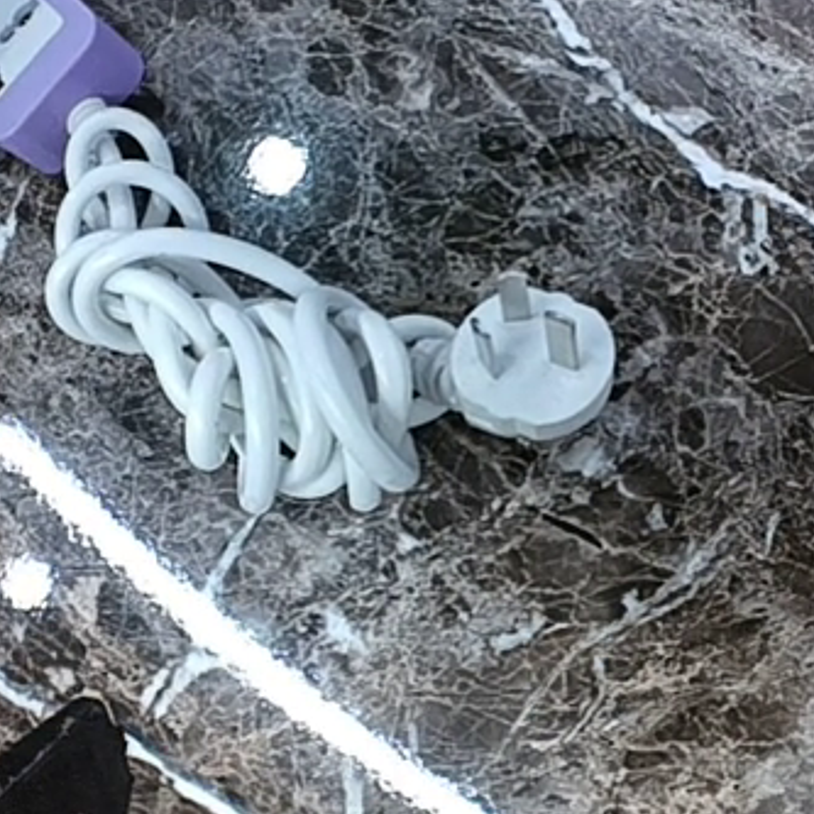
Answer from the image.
> To keep away from the purple power strip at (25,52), should the gripper head left or head right?
right
> Suppose the gripper extends 120 millimeters forward. Do the fingertips end up short of the point level with the purple power strip? True or false?
true
